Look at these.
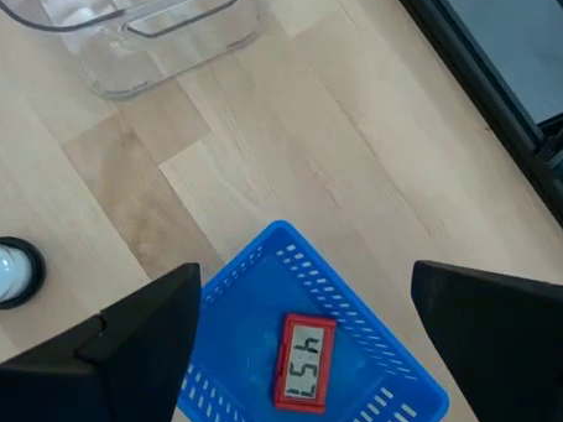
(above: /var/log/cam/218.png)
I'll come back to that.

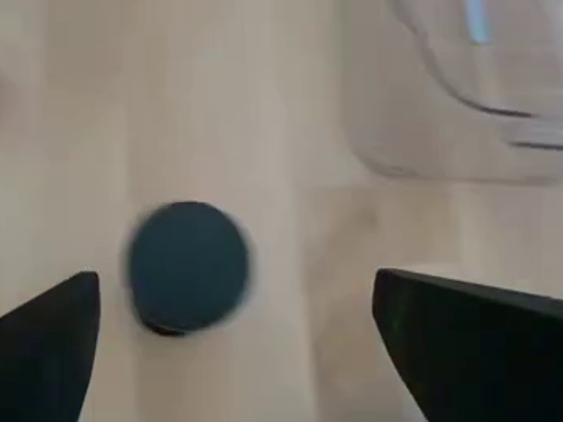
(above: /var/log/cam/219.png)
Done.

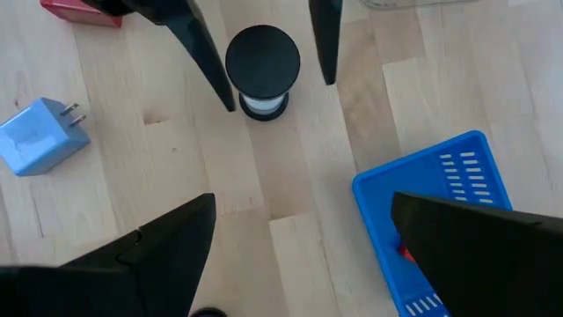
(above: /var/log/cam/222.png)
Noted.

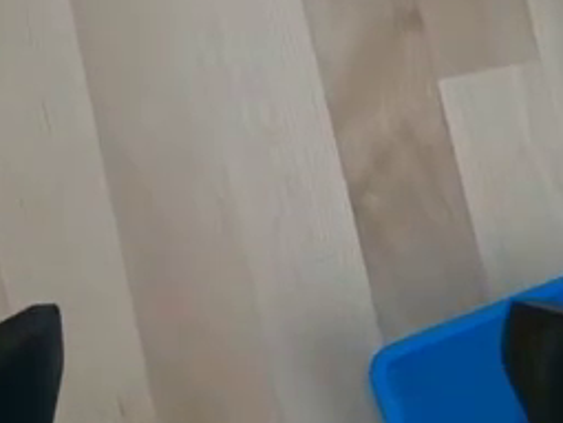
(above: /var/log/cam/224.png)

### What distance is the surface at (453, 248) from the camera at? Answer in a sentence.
From the lens, the surface at (453, 248) is about 11.7 inches away.

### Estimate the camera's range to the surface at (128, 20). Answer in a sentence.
The surface at (128, 20) is at a depth of 11.2 inches.

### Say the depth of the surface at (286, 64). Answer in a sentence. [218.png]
Along the camera's viewing axis, the surface at (286, 64) is 12.3 inches out.

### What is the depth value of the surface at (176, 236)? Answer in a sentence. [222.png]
The depth of the surface at (176, 236) is 3.0 inches.

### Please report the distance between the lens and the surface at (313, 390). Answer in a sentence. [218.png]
The depth at the surface at (313, 390) is 10.6 inches.

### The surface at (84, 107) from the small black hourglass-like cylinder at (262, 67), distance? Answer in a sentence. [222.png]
In the real scene, the surface at (84, 107) and the small black hourglass-like cylinder at (262, 67) are separated by 7.7 inches, point to point.

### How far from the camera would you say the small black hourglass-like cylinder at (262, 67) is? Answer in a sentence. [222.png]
Measured from the camera, the small black hourglass-like cylinder at (262, 67) is 6.9 inches away.

